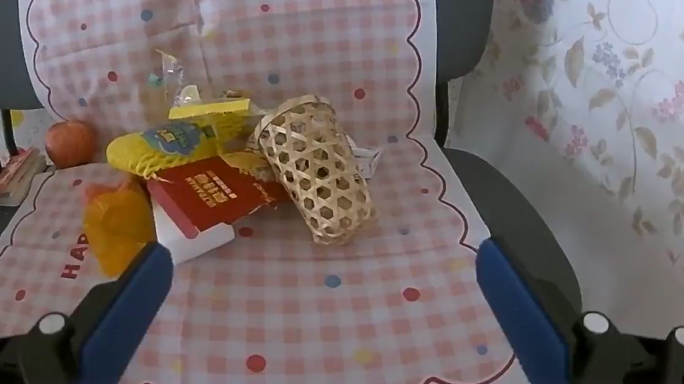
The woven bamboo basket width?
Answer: The real-world width of the woven bamboo basket is close to 0.077 m.
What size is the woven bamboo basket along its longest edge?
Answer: Tip to tip, the woven bamboo basket measures about 0.139 m.
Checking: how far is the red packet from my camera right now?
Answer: The estimated depth of the red packet from the camera is 0.331 m.
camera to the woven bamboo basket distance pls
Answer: The range from the camera to the woven bamboo basket is 0.334 m.
